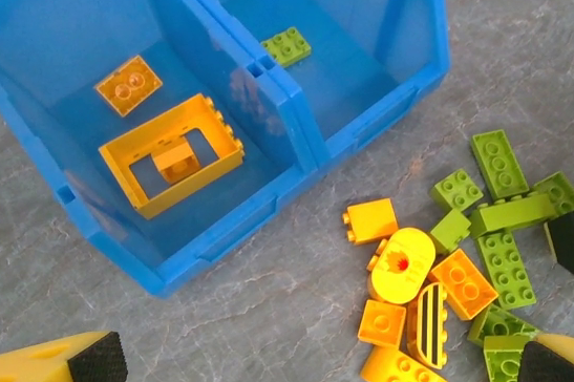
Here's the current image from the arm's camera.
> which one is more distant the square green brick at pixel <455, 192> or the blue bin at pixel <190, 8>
the square green brick
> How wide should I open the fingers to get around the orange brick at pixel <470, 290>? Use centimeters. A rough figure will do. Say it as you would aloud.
five centimetres
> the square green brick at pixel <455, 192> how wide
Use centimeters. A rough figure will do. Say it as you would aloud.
four centimetres
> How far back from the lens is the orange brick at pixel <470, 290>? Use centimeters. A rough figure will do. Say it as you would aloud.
thirty-three centimetres
